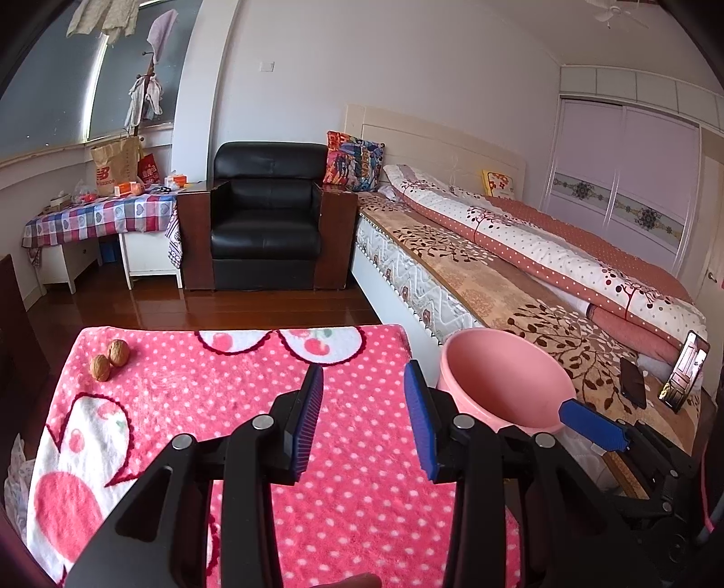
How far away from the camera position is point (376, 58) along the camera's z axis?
1.48 m

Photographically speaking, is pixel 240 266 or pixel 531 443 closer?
pixel 531 443

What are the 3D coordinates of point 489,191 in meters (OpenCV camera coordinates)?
(1.042, -0.879, 2.016)

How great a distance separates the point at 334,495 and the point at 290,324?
3.552 ft

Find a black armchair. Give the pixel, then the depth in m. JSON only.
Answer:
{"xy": [267, 217], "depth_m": 1.415}

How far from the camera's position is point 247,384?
0.30m

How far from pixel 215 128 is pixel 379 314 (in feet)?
5.48

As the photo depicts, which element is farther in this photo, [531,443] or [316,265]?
[316,265]

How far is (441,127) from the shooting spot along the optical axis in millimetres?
1797

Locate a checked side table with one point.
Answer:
(99, 217)

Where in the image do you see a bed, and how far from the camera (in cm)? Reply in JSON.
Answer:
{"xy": [520, 280], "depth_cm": 70.3}

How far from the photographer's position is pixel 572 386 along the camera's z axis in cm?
31.5

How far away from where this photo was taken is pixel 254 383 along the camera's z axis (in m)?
0.30

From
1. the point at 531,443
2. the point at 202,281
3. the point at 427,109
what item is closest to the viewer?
the point at 531,443

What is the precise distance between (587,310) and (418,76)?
2.04 metres

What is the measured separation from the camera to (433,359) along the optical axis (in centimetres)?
79.8

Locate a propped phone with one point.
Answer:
[685, 371]

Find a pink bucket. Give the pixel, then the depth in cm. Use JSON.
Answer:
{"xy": [497, 380], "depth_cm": 44.6}

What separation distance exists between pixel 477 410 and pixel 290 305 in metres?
1.20

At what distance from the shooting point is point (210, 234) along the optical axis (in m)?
1.18

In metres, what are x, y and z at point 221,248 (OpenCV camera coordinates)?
(-0.685, -0.236, 1.207)

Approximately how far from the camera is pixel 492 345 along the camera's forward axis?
0.44m
